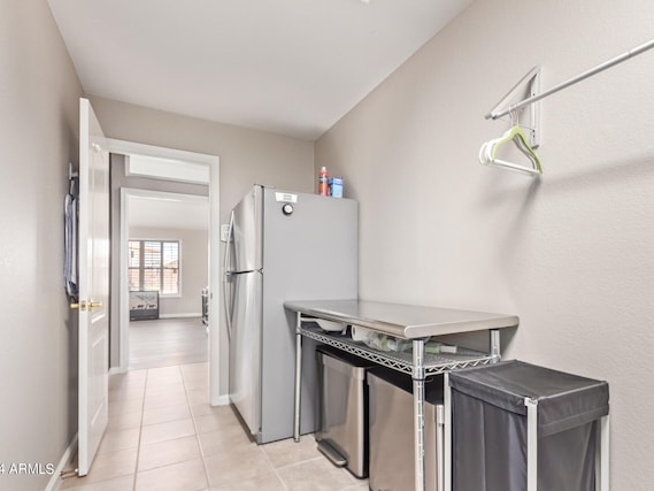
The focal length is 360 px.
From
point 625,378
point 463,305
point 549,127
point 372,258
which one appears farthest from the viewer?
point 372,258

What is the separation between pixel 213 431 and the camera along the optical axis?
2.56 meters

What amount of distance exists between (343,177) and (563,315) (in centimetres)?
204

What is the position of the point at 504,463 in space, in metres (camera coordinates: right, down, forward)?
(0.53, 0.65, 1.06)

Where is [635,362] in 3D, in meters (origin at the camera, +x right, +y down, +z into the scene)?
(0.99, 0.38, 1.12)

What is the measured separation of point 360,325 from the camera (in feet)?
4.99

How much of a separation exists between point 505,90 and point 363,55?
3.20 feet

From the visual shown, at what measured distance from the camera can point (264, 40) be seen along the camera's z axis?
6.95 ft

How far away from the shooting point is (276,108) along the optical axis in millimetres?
2974

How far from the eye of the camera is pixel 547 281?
4.57 ft

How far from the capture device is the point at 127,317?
435 cm

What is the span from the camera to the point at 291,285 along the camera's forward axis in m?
2.46

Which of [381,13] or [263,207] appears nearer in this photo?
[381,13]

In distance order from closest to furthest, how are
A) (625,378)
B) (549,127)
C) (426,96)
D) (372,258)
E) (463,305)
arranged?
1. (625,378)
2. (549,127)
3. (463,305)
4. (426,96)
5. (372,258)

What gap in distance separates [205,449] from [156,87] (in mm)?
2495

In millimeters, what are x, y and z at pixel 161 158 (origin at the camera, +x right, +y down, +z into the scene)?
(-1359, -720, 3040)

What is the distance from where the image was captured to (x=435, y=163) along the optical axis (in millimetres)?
2018

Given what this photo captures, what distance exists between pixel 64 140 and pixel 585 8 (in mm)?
2658

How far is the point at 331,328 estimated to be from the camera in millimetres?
2131

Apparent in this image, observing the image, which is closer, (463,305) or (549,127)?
(549,127)

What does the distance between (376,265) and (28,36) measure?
84.1 inches

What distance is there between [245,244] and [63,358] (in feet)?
4.03

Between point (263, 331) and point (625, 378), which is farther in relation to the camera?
point (263, 331)
